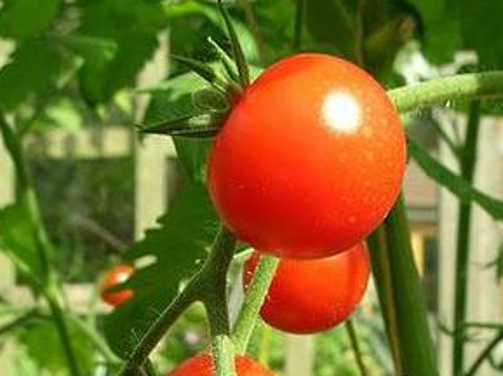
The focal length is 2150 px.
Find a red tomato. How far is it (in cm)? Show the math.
Pixel: (307, 159)
Endpoints: (251, 244), (364, 72)
Apparent size = sqrt((364 - 251)**2 + (244 - 72)**2) = 206 px
True size ~ 2.9 cm
Depth = focal length * true size / apparent size = 2150 * 2.9 / 206 = 30.3 cm
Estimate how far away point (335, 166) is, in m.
0.304
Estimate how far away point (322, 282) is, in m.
0.366
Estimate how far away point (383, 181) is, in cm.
30.9
